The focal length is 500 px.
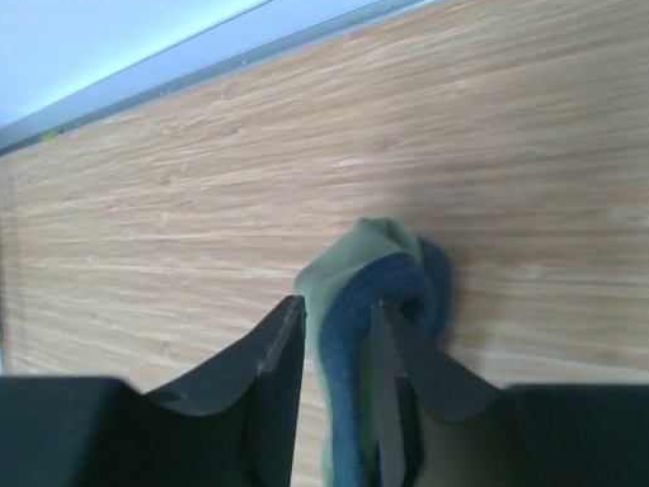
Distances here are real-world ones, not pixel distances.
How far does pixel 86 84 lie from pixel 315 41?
0.24m

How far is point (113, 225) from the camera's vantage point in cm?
36.4

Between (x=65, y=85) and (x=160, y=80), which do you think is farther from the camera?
(x=65, y=85)

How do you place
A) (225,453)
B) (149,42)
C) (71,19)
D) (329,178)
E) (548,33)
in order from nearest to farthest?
(225,453) < (548,33) < (329,178) < (71,19) < (149,42)

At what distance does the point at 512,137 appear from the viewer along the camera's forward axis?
17.0cm

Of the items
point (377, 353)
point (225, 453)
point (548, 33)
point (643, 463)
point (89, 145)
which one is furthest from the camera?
point (89, 145)

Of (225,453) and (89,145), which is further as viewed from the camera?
(89,145)

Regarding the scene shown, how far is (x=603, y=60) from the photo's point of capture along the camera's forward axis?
0.15 meters

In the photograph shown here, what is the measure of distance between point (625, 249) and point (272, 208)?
0.16 m

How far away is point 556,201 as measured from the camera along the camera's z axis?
0.532 feet

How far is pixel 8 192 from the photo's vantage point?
19.79 inches

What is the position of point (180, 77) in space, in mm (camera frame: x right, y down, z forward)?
(-87, -100, 304)

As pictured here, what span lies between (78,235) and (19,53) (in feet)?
0.46

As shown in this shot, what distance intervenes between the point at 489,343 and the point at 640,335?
0.05m

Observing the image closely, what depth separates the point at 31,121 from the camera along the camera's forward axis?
470 millimetres

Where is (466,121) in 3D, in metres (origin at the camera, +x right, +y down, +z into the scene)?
(0.053, -0.045, 0.181)

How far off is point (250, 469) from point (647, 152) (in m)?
0.14

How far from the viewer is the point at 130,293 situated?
356 millimetres

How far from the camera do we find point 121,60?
1.097ft

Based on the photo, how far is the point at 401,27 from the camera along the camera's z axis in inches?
7.72

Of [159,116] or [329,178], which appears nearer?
[329,178]

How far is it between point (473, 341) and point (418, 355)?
0.10 m

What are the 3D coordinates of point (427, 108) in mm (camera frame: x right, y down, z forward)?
(40, -52, 191)
